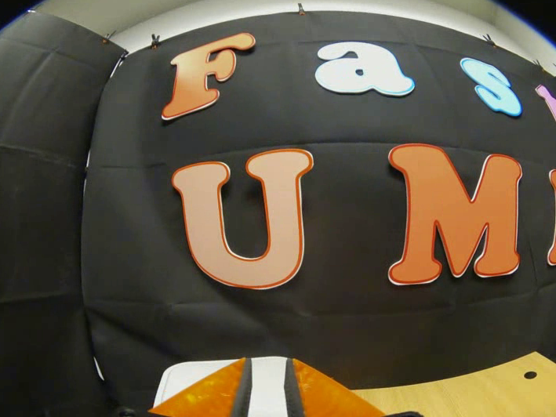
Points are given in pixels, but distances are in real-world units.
The estimated distance from the spot at (379, 60) to the spot at (287, 272) is 66.8 cm.
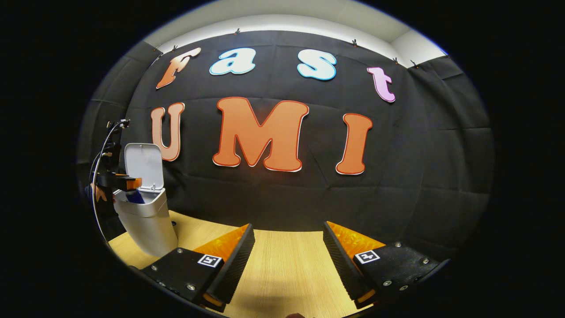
The estimated distance from the spot at (268, 60) to the spot at (249, 158) is 51.4 cm.
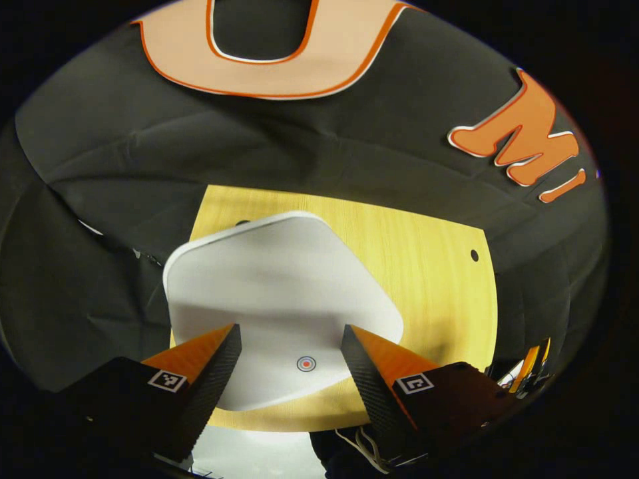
The estimated distance from the spot at (155, 282) to the spot at (174, 323) is 73.7 cm.
